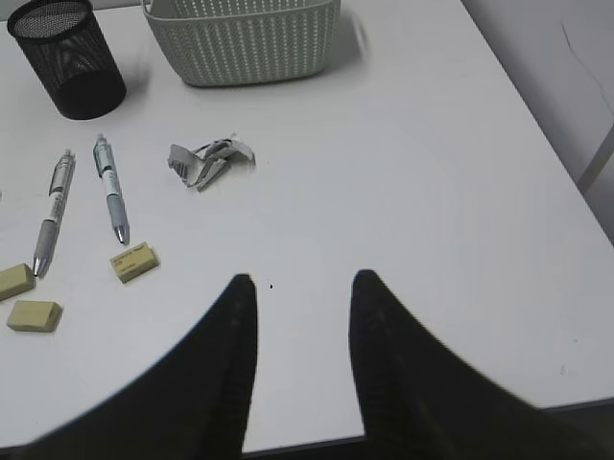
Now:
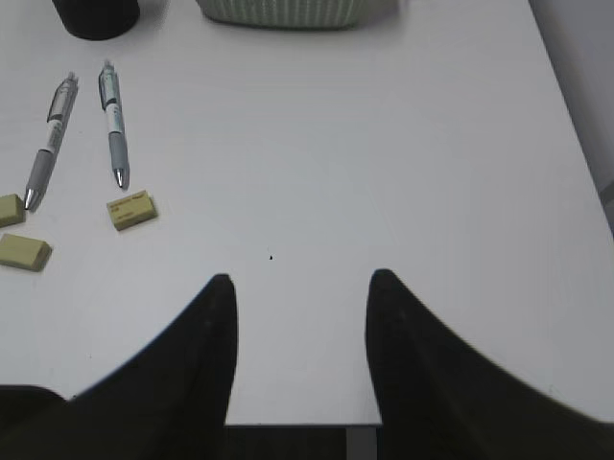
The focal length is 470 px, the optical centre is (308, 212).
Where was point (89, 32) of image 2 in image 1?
[82, 112]
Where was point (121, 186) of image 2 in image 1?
[122, 242]
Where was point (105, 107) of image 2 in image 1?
[101, 175]
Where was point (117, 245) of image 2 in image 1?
[123, 297]
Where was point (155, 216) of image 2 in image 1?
[157, 264]
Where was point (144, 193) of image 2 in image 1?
[144, 244]
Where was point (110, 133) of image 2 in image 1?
[108, 196]
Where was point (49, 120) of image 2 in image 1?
[51, 193]
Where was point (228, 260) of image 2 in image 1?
hidden
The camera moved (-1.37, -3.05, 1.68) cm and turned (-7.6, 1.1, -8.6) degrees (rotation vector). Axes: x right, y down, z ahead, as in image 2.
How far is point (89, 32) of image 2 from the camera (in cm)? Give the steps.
Match in image 1: (82, 112)
Lens distortion: small
Corrected for the turn = (82, 112) rotated by (7.6, -1.1, 8.6) degrees = (84, 8)
Disparity in y = 8 - 32 = -24 px
Pixels from centre = 8 - 212 = -204 px
Depth = (focal length * move down - pixels from centre * move ahead) / disparity = (470 * (-3.05) - (-204) * 1.68) / (-24) = (-1433.5 - (-342.72)) / (-24) = -1090.78 / (-24) = 45.4 cm
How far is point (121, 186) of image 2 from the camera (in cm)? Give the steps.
Match in image 1: (122, 242)
Lens distortion: small
Corrected for the turn = (122, 242) rotated by (7.6, -1.1, 8.6) degrees = (113, 151)
Disparity in y = 151 - 186 = -35 px
Pixels from centre = 151 - 212 = -61 px
Depth = (focal length * move down - pixels from centre * move ahead) / disparity = (470 * (-3.05) - (-61) * 1.68) / (-35) = (-1433.5 - (-102.48)) / (-35) = -1331.02 / (-35) = 38.0 cm
